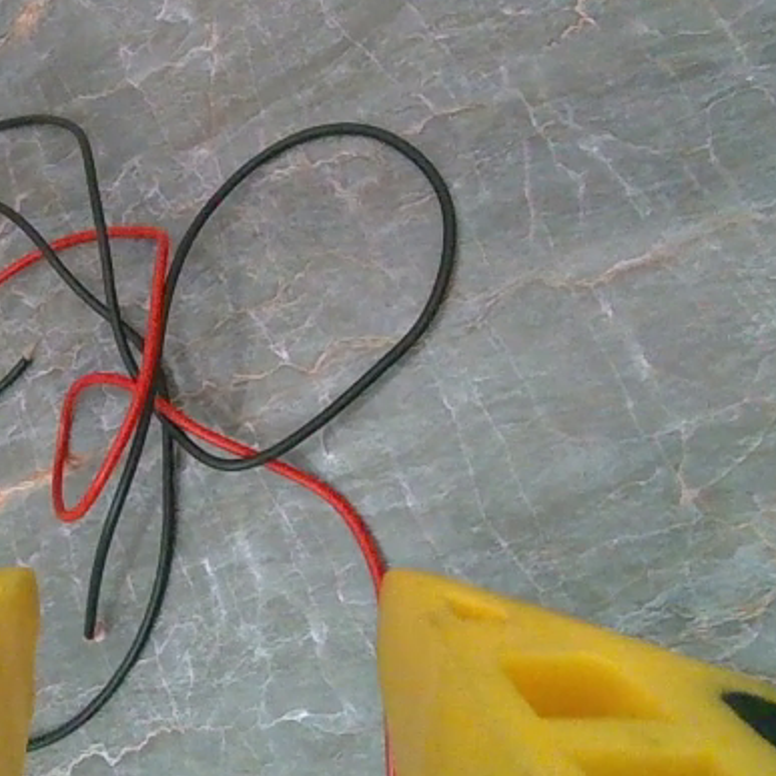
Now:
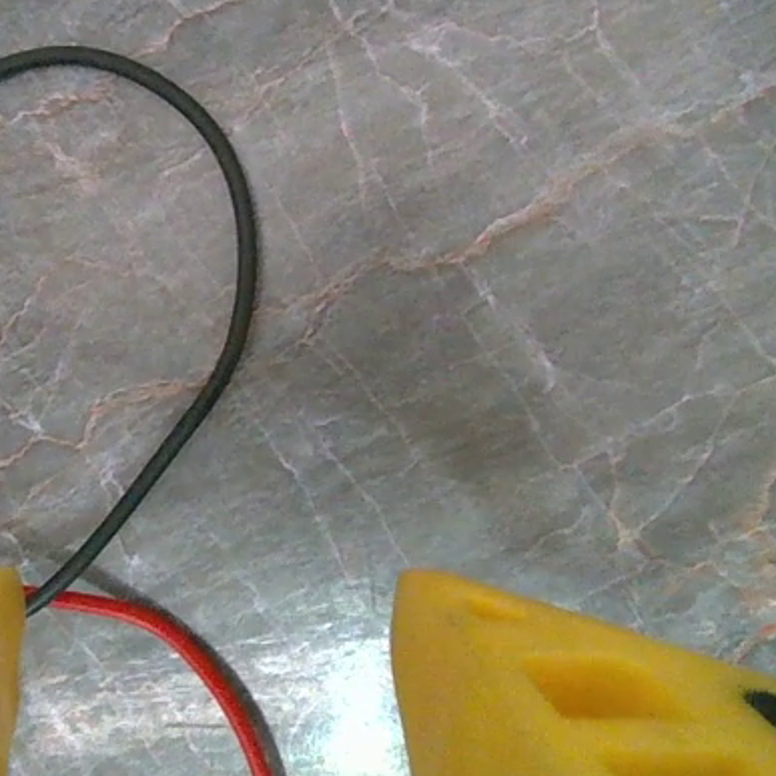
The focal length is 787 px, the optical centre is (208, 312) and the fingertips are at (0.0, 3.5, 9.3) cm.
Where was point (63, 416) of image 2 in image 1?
[304, 351]
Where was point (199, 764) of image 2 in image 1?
[342, 611]
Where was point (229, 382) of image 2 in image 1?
[416, 344]
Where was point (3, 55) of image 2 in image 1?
[317, 125]
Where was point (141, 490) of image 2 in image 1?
[335, 409]
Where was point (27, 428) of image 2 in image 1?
[278, 355]
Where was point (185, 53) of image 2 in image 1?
[431, 136]
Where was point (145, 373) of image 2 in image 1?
[364, 330]
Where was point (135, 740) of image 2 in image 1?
[301, 585]
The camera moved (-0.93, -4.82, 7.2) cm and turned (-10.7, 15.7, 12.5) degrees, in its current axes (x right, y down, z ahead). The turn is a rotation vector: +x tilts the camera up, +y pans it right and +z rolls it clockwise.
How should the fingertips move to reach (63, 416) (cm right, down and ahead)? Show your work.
In image 1: (304, 351)
Lens distortion: small
With the camera's turn undone = (304, 351) rotated by (10.7, -15.7, -12.5) degrees = (78, 205)
Shift in y = 205 - 416 = -211 px
Pixels from centre = 205 - 312 = -107 px
Depth = (focal length × move down - pixels from centre × move ahead) / shift = (787 × (-4.82) - (-107) × 7.2) / (-211) = (-3793.34 - (-770.4)) / (-211) = -3022.94 / (-211) = 14.3 cm
Right of the camera = (x - centre x) × depth / focal length = (63 - 208) × 14.3 / 787 = -2.6 cm
Down from the camera = (y - centre y) × depth / focal length = (416 - 312) × 14.3 / 787 = 1.9 cm
Offset = (right, down, depth) - fingertips = (-2.6, 1.9, 14.3) - (0.0, 3.5, 9.3) = (-2.6, -1.6, 5.0) cm
Between the fingers? no
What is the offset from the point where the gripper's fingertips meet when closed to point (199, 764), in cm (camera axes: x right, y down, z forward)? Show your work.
In image 1: (342, 611)
Lens distortion: small
With the camera's turn undone = (342, 611) rotated by (10.7, -15.7, -12.5) degrees = (167, 438)
Shift in y = 438 - 764 = -326 px
Pixels from centre = 438 - 312 = 126 px
Depth = (focal length × move down - pixels from centre × move ahead) / shift = (787 × (-4.82) - 126 × 7.2) / (-326) = (-3793.34 - 907.2) / (-326) = -4700.54 / (-326) = 14.4 cm
Right of the camera = (x - centre x) × depth / focal length = (199 - 208) × 14.4 / 787 = -0.2 cm
Down from the camera = (y - centre y) × depth / focal length = (764 - 312) × 14.4 / 787 = 8.3 cm
Offset = (right, down, depth) - fingertips = (-0.2, 8.3, 14.4) - (0.0, 3.5, 9.3) = (-0.2, 4.8, 5.1) cm
Between the fingers? no
